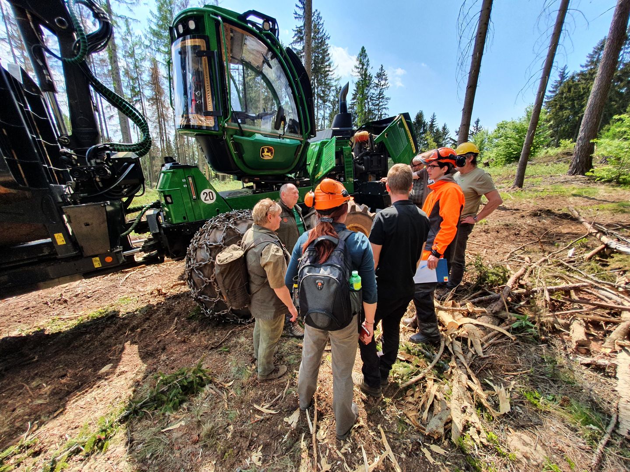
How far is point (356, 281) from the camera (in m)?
1.616
